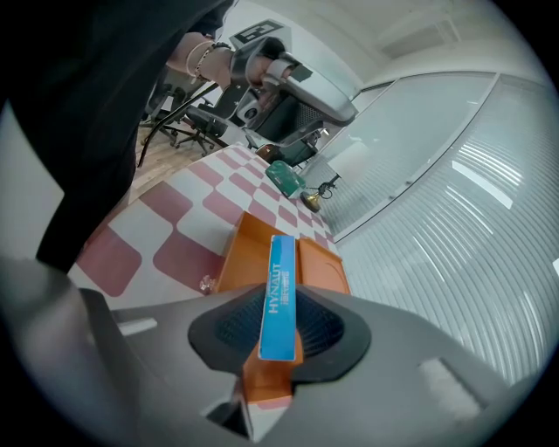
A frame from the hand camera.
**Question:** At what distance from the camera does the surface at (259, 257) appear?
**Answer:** 24 cm

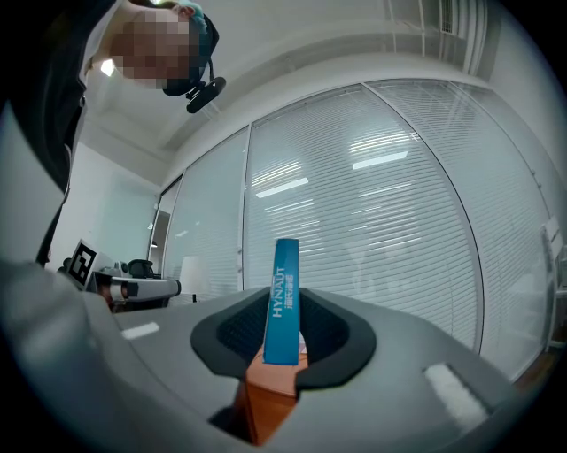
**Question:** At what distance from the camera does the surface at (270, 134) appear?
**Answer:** 93 cm

